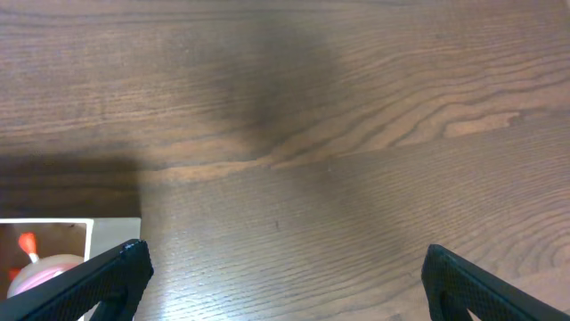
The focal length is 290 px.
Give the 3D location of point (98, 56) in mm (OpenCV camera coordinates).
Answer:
(-204, -114, 318)

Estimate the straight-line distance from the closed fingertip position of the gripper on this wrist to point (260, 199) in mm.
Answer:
221

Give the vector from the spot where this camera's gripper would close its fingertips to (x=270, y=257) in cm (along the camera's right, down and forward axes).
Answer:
(-1.2, 6.8, 20.9)

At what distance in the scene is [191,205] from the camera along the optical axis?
0.302m

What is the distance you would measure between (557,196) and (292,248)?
35.7 cm

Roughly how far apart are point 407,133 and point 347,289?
0.198 m

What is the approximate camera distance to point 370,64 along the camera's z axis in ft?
1.211

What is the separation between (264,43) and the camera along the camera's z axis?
352mm

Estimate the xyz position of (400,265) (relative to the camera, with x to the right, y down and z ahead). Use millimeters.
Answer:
(133, 119, 323)

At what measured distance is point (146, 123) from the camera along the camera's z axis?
1.022 feet

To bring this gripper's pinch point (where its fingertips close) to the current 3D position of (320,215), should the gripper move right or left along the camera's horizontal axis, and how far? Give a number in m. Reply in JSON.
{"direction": "right", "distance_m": 0.042}

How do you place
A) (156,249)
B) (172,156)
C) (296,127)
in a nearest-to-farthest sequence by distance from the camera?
(156,249) → (172,156) → (296,127)

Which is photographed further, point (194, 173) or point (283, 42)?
point (283, 42)

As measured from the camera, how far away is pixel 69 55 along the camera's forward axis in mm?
313

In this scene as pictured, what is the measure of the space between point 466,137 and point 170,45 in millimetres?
382

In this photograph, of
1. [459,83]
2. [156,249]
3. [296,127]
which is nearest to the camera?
[156,249]

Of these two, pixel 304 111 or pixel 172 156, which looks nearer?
pixel 172 156

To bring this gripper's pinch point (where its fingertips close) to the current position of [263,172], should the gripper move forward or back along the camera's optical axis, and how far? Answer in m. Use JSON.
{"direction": "forward", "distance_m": 0.226}

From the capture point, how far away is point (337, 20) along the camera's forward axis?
37.5 cm

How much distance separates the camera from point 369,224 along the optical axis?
327 mm

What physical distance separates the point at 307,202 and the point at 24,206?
282 millimetres

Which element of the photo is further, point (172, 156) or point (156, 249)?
point (172, 156)

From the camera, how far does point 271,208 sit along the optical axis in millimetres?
314

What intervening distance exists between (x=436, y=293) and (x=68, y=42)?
1.317ft

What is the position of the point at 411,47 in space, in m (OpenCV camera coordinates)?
(0.172, -0.149, 0.384)

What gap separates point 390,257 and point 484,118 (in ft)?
0.746

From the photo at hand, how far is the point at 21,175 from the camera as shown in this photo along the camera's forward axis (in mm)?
283
